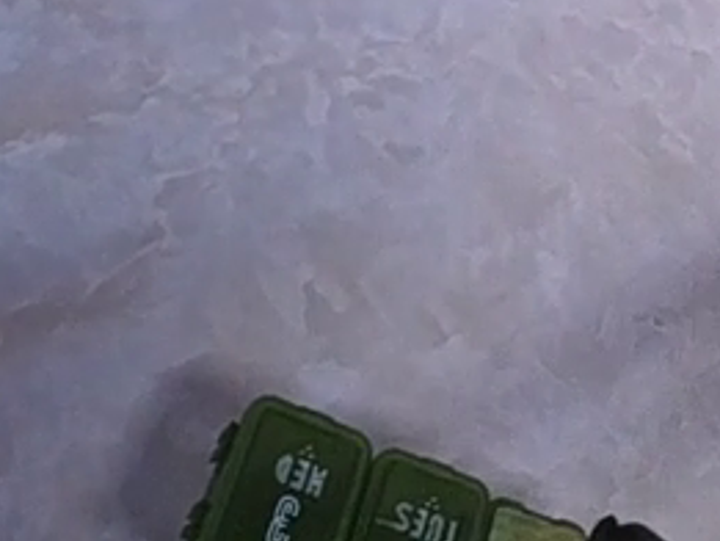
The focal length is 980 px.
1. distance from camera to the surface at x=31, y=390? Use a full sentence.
By my estimate, the surface at x=31, y=390 is 0.207m from the camera.
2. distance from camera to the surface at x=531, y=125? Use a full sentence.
By my estimate, the surface at x=531, y=125 is 0.293m from the camera.
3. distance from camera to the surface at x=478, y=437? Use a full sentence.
By my estimate, the surface at x=478, y=437 is 0.244m from the camera.
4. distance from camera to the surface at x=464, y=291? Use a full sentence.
By my estimate, the surface at x=464, y=291 is 0.260m from the camera.
